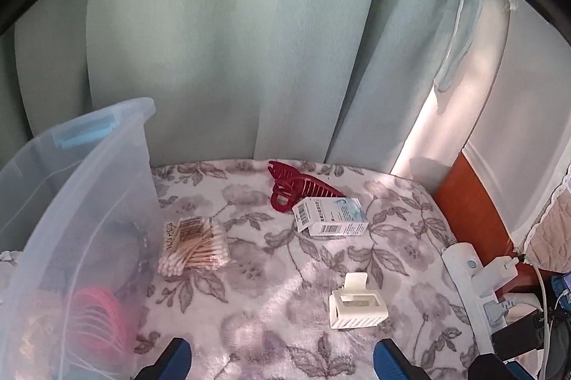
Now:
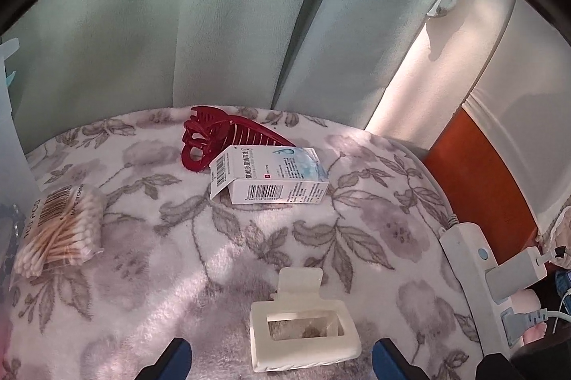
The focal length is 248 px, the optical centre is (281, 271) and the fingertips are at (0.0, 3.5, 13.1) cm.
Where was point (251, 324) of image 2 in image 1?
[330, 303]
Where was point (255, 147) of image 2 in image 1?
[322, 199]
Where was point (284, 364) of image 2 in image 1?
[349, 321]
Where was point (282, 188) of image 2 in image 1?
[340, 227]
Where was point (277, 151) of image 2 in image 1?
[335, 202]
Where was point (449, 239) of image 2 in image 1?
[447, 255]
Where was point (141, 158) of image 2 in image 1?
[239, 199]
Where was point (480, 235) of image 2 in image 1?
[471, 251]
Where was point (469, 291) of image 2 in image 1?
[462, 289]
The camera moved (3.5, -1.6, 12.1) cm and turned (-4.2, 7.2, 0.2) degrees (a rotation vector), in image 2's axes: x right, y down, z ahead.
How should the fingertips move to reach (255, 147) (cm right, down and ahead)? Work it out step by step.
Same point in image 1: (322, 199)
Lens distortion: too large to triangulate
Depth: about 18.2 cm
Right of the camera: about -2.0 cm
Down from the camera: about -10.1 cm
Offset = (right, down, depth) - fingertips = (-2.0, -10.1, 18.2) - (0.0, 3.5, 13.1) = (-2.0, -13.6, 5.1) cm
Would the fingertips close on that exact spot? no
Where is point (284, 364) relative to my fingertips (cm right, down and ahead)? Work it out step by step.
Same point in image 1: (349, 321)
Lens distortion: small
With the camera's turn undone = (349, 321) rotated by (4.2, -7.2, -0.2) degrees = (316, 301)
Shift in y = 301 - 364 = -63 px
Pixels from centre = 301 - 271 = 30 px
Depth = (focal length * move down - pixels from centre * move ahead) / shift = (248 * (-1.6) - 30 * 12.1) / (-63) = (-396.8 - 363) / (-63) = -759.8 / (-63) = 12.1 cm
Right of the camera: about 0.2 cm
Down from the camera: about 4.8 cm
Offset = (right, down, depth) - fingertips = (0.2, 4.8, 12.1) - (0.0, 3.5, 13.1) = (0.2, 1.3, -1.0) cm
Would the fingertips close on that exact spot? maybe
